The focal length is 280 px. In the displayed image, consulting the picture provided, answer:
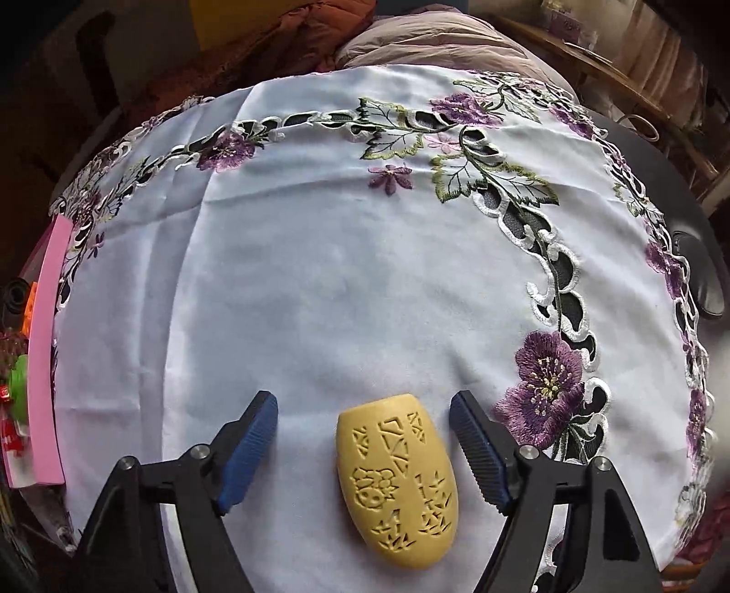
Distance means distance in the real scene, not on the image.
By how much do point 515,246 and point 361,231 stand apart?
8.9 cm

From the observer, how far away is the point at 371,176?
161mm

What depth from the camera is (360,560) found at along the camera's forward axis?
0.303 feet

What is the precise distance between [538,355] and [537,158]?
0.158 metres

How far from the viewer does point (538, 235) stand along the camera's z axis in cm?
14.2

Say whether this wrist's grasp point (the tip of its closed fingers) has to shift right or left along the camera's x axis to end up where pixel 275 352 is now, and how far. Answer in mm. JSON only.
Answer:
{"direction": "left", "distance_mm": 43}

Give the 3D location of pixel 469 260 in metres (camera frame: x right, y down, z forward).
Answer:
(0.056, -0.031, 0.139)

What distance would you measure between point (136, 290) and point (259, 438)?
0.141 metres

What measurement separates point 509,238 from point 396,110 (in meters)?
0.145

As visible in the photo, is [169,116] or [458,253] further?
[169,116]

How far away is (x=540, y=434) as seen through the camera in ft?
0.346

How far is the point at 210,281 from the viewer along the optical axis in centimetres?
14.3

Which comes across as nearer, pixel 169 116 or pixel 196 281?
pixel 196 281

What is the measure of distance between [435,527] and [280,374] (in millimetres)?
93

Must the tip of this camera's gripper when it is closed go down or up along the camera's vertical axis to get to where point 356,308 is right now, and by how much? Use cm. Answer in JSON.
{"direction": "up", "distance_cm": 4.2}

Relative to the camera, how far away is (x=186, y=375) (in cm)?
12.5

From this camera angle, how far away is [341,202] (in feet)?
0.510

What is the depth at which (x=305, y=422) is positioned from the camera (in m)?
0.116

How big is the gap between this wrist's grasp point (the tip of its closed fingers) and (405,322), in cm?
4.0

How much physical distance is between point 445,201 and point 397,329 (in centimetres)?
8.5

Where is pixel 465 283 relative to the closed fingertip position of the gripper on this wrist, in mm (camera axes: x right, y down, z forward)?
(51, -54, 5)

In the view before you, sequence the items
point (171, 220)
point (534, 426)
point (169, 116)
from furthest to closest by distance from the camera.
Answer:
point (169, 116) > point (171, 220) > point (534, 426)

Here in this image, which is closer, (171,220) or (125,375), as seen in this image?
(125,375)

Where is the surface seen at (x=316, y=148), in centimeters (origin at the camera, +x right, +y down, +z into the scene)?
(-3.3, -12.3, 17.4)

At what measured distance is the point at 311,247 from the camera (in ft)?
0.481

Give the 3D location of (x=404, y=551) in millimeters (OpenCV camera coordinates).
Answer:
(15, 81, 73)

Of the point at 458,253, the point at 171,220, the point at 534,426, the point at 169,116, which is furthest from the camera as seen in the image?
the point at 169,116
